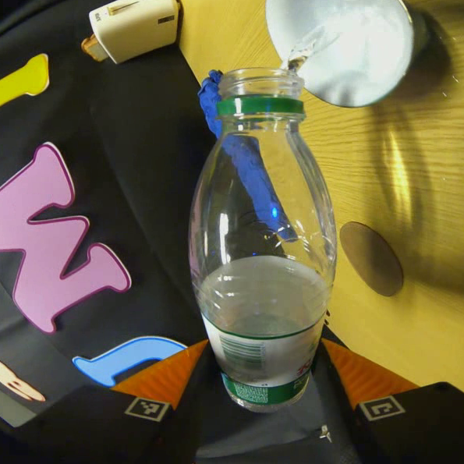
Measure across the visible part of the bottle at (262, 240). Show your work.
Physical size ≈ 5.1 cm
Edge pixels: (189, 240), (335, 240)
Size in pixels = 335 - 189 = 146 px
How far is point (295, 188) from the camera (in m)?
0.079
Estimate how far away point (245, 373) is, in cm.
10.0
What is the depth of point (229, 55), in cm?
25.7
